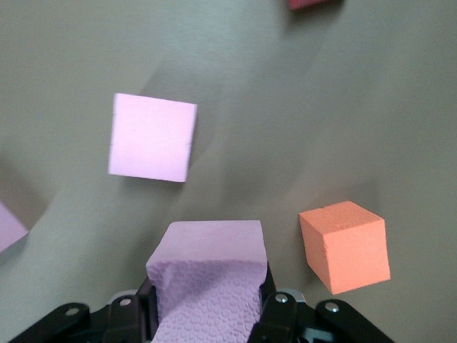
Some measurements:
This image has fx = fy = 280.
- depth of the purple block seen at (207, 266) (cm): 13
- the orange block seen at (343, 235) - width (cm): 8
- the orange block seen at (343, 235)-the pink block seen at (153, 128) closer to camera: pink block
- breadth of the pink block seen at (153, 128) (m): 0.06
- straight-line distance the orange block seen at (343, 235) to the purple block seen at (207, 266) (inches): 6
